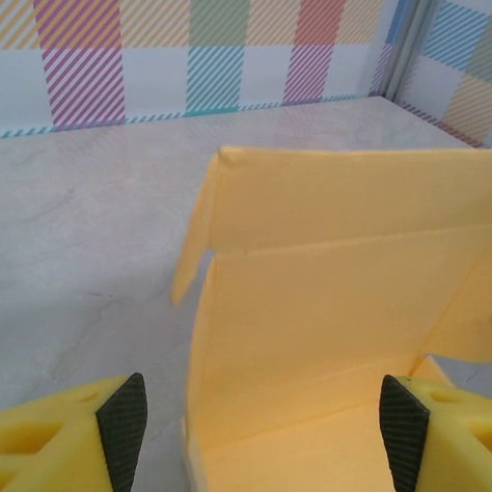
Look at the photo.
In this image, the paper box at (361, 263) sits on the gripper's right.
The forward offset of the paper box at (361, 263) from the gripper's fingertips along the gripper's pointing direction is 7.3 cm.
